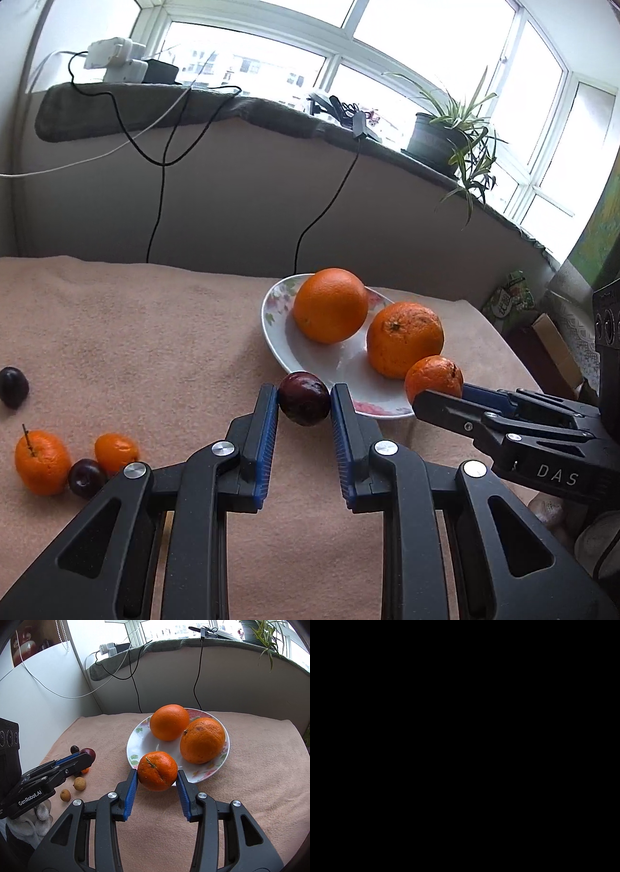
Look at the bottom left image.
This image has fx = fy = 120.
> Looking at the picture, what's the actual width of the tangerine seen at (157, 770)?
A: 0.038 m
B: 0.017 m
A
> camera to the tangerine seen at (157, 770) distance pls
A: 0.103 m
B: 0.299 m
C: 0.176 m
A
